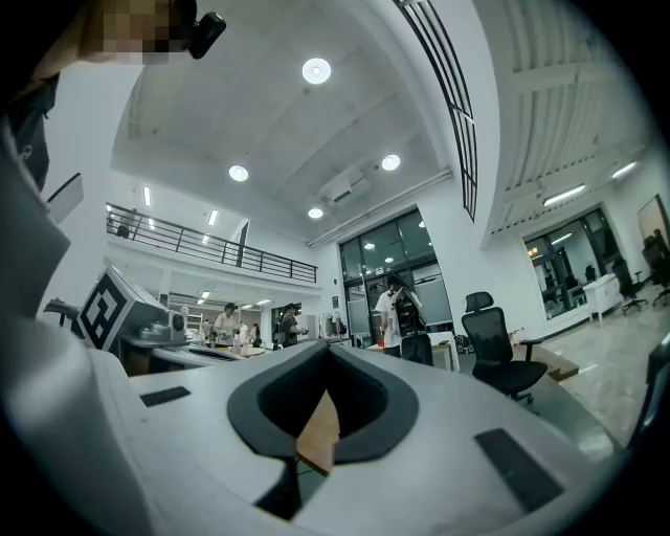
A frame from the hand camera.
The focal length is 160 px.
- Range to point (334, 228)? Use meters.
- about 5.818 m
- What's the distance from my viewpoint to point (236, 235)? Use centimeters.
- about 608.2 cm
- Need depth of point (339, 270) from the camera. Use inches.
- about 233.2 in
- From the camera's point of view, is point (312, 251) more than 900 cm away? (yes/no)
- no
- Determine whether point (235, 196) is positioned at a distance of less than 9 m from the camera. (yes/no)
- yes
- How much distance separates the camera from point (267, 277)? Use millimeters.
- about 4762 mm
